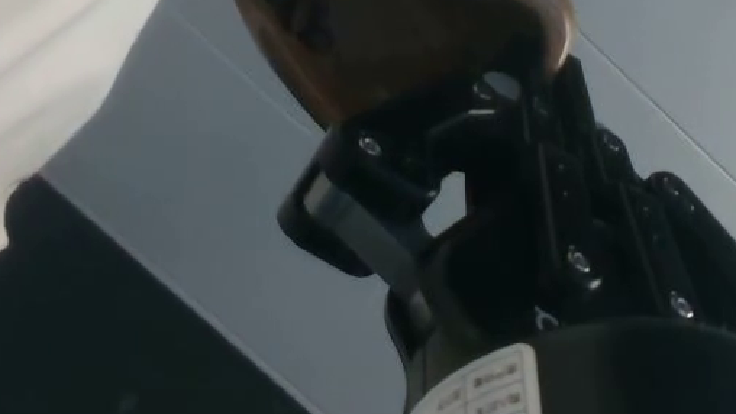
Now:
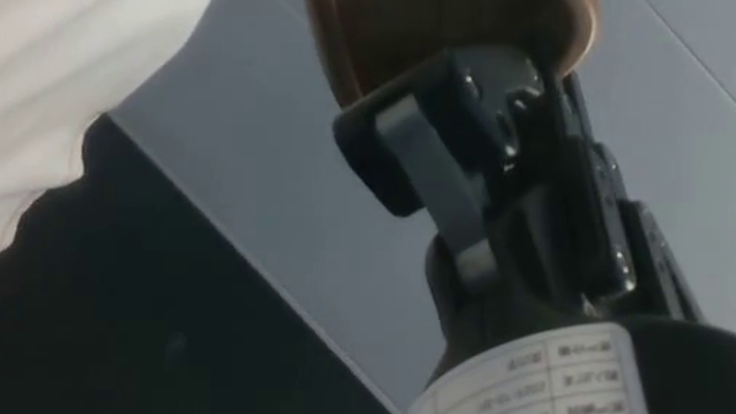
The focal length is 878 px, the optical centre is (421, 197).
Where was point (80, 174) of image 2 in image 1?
[5, 245]
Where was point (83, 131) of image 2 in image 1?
[4, 200]
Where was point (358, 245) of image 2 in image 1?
[307, 286]
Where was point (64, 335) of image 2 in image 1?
[8, 407]
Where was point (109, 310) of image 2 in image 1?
[53, 377]
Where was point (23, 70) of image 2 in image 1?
out of view
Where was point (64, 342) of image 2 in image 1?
out of view
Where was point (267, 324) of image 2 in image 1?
[220, 376]
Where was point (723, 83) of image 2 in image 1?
[650, 97]
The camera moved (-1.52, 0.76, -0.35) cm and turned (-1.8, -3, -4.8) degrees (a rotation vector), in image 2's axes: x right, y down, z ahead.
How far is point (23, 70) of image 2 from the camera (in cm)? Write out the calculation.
Same point in image 1: out of view, so can't triangulate
Estimated depth ≈ 54.4 cm
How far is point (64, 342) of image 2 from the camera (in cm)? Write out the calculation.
Same point in image 1: out of view, so can't triangulate
Estimated depth ≈ 126.2 cm
